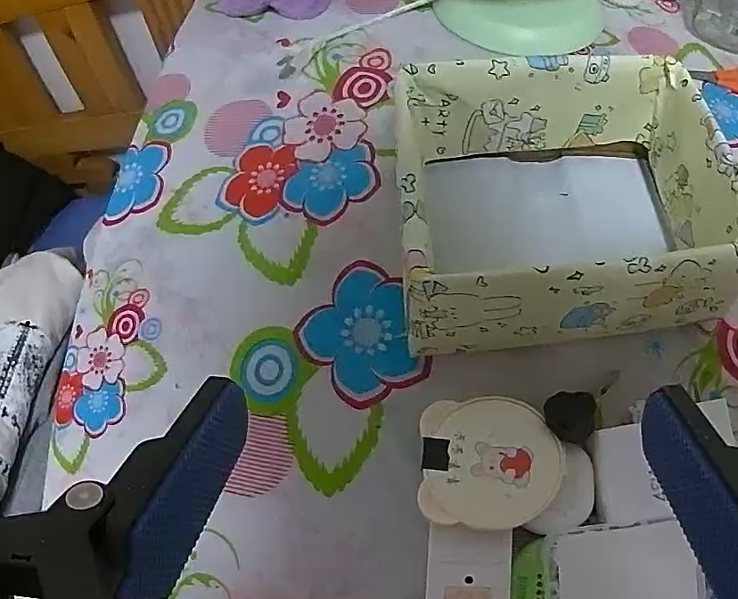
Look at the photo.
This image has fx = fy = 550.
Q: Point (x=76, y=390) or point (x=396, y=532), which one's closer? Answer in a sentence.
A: Comparing point (x=396, y=532) with point (x=76, y=390), the nearer to the camera is point (x=396, y=532).
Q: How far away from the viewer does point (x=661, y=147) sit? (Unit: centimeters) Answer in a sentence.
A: The depth of point (x=661, y=147) is 33.7 centimeters.
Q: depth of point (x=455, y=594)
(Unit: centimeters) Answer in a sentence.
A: The distance from the camera to point (x=455, y=594) comes out to 25.7 centimeters.
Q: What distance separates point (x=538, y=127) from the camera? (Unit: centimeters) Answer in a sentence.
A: Point (x=538, y=127) lies at roughly 35.2 centimeters from the camera.
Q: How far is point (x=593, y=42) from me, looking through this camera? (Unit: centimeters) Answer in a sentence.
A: In this image, the depth of point (x=593, y=42) is roughly 45.4 centimeters.
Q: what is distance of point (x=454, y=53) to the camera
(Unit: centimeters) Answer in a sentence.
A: Seen from the camera, point (x=454, y=53) lies at a depth of 46.0 centimeters.
